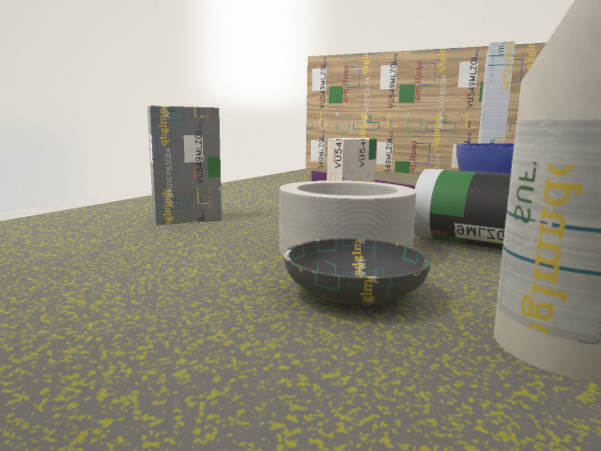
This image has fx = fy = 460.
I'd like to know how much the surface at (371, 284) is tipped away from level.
83°
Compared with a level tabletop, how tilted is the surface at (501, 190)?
49°
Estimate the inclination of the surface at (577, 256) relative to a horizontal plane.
90°
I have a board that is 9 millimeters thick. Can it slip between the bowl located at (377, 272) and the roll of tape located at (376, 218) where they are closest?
nope
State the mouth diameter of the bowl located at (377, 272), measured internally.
76 millimeters
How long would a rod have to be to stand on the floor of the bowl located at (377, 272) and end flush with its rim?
20 millimeters
